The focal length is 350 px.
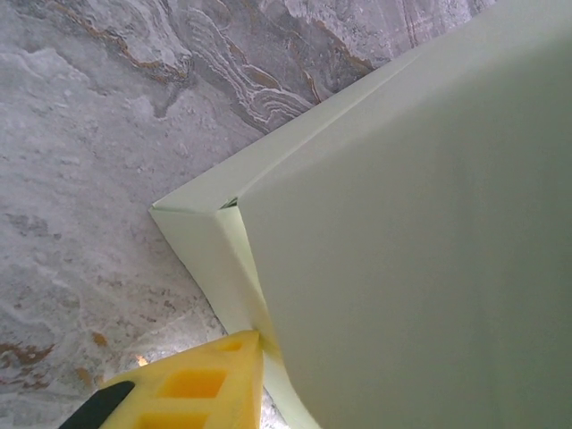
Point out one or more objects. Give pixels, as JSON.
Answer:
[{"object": "paper box", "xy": [410, 250]}]

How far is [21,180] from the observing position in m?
0.078

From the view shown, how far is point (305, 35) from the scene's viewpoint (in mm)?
140

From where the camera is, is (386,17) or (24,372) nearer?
(24,372)

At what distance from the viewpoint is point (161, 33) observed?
10.0cm

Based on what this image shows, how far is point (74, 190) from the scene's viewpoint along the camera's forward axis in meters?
0.086

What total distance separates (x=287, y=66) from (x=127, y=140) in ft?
0.226

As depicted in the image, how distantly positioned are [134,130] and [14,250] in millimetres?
40

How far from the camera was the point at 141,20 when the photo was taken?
9.6 cm

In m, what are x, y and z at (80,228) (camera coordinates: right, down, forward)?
(-0.052, 0.003, 0.086)

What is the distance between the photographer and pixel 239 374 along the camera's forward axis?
2.59 inches

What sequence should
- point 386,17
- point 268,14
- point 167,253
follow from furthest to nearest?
point 386,17, point 268,14, point 167,253

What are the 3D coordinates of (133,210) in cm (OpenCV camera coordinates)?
(-4.3, -0.1, 9.5)

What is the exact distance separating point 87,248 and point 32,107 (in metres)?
0.035

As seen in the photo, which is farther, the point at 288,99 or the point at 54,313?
the point at 288,99

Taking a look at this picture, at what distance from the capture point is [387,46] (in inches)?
7.14

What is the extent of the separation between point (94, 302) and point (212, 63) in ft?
0.257

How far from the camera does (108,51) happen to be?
91 millimetres
